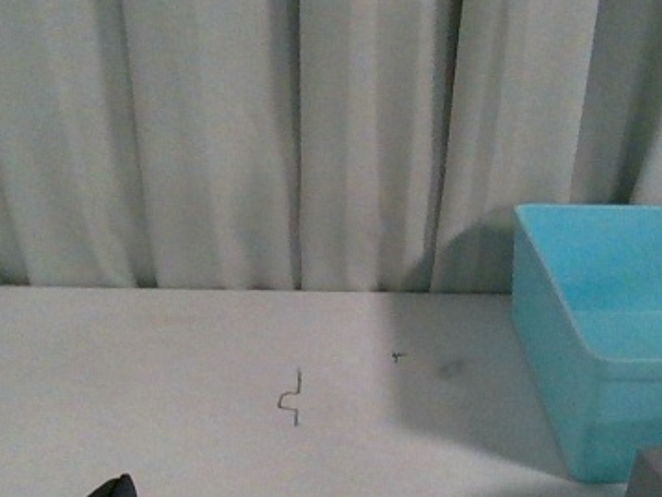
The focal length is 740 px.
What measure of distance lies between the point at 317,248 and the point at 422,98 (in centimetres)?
16.3

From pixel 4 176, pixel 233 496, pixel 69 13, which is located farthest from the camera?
pixel 4 176

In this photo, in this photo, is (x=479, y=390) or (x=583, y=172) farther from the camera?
(x=583, y=172)

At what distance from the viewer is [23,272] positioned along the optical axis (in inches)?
27.41

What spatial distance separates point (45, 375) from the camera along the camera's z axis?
569 millimetres

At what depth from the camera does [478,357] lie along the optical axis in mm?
588

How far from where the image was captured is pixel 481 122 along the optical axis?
23.23 inches

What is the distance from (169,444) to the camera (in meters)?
0.501

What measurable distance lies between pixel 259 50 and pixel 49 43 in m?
0.158

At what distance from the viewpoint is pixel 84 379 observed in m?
0.567

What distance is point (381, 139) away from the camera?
0.613 m

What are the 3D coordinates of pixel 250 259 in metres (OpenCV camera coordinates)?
(-0.073, 0.011, 0.680)

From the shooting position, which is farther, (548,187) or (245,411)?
(548,187)

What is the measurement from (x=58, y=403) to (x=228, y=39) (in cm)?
30.0

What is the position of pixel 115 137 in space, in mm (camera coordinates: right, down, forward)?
(-179, -91, 633)

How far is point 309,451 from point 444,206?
0.251 meters

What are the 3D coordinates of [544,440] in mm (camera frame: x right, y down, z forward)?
(149, 134, 498)

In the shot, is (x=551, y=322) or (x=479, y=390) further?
(x=479, y=390)

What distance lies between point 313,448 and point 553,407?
0.551 feet

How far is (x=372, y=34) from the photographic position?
1.859 ft

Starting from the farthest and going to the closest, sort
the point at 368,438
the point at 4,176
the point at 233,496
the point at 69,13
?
the point at 4,176
the point at 69,13
the point at 368,438
the point at 233,496

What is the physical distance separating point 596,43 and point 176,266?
40.1 centimetres

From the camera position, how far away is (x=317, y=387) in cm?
55.6
